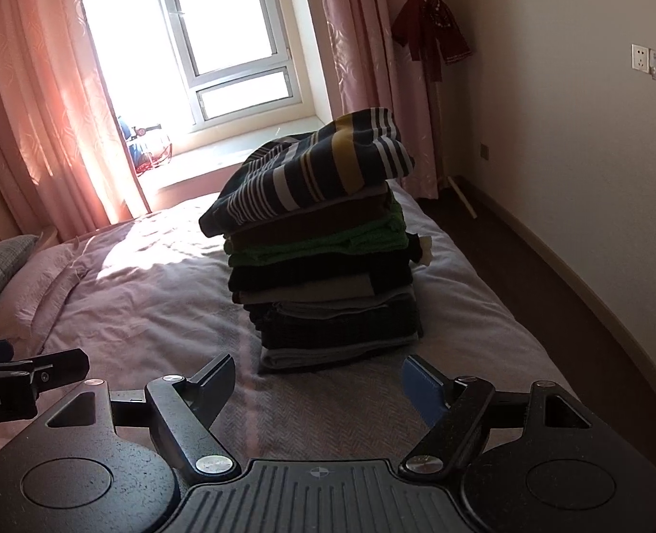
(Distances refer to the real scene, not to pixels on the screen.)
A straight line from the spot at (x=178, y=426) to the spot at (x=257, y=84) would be 2.6 m long.
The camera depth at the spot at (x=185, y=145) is 2.3 m.
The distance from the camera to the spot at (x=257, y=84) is 2.2 m.
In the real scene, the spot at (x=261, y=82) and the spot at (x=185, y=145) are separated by 0.7 m, point to point.
